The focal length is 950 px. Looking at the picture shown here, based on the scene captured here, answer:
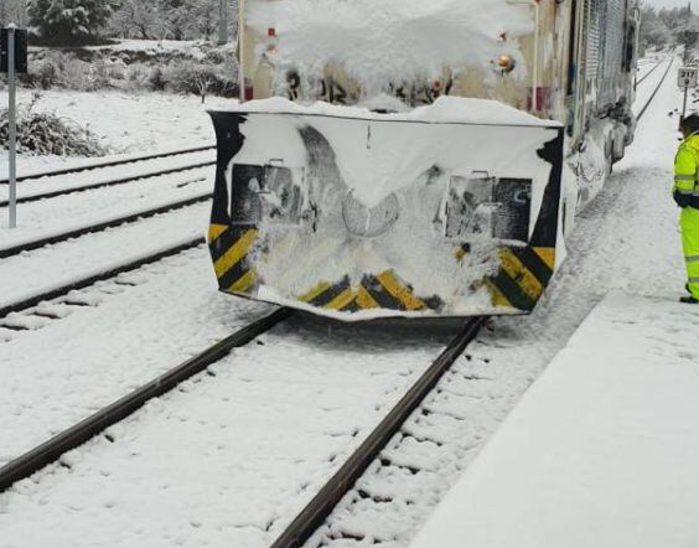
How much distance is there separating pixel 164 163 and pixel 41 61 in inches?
740

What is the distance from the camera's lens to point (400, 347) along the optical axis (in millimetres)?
6921

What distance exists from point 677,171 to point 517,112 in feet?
6.96

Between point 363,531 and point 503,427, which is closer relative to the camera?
point 363,531

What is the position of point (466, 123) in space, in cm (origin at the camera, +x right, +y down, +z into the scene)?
(81, -104, 652)

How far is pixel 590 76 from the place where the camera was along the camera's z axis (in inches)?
371

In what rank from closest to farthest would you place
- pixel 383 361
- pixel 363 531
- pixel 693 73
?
1. pixel 363 531
2. pixel 383 361
3. pixel 693 73

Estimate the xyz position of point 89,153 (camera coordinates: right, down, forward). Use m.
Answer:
(-5.12, -2.38, 18.63)

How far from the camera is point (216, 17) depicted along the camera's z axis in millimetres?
67449

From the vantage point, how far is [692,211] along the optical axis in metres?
7.74

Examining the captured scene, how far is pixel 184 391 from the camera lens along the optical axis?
579cm

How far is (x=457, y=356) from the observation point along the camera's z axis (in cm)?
665

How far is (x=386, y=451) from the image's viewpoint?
5.05 m

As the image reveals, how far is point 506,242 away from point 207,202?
6.86 meters

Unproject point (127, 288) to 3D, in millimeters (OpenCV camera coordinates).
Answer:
(-1878, 115, 8095)

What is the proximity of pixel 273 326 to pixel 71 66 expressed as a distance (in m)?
29.5

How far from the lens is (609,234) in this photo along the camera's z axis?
11.5 meters

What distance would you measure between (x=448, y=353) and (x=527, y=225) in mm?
1068

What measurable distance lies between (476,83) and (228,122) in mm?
1842

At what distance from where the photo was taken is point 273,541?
4083 mm

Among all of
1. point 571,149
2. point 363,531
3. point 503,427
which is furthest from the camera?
point 571,149

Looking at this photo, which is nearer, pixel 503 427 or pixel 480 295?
pixel 503 427
